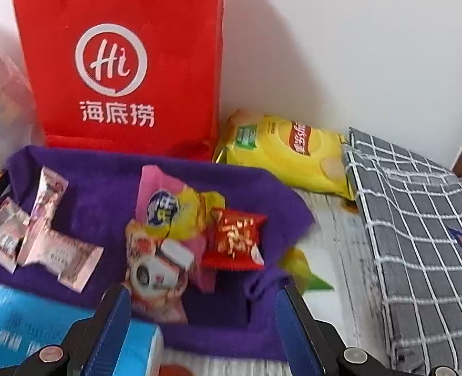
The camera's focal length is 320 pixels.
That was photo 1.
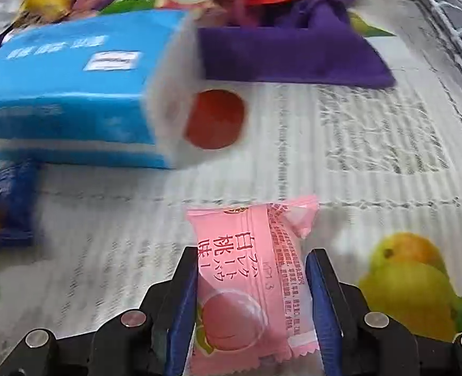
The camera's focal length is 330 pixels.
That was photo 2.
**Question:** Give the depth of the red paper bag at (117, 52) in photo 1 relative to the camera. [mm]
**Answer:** approximately 296 mm

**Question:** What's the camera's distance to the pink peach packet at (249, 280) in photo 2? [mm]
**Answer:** approximately 100 mm

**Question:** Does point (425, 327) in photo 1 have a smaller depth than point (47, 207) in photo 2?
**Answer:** no

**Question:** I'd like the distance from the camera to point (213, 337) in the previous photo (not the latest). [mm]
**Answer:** approximately 226 mm

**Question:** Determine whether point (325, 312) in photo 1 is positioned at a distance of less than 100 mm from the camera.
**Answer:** no

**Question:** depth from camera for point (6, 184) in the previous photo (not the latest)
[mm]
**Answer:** approximately 332 mm

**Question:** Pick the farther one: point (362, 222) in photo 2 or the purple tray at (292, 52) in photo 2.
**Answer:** the purple tray at (292, 52) in photo 2

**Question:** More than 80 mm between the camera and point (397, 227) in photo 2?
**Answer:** yes

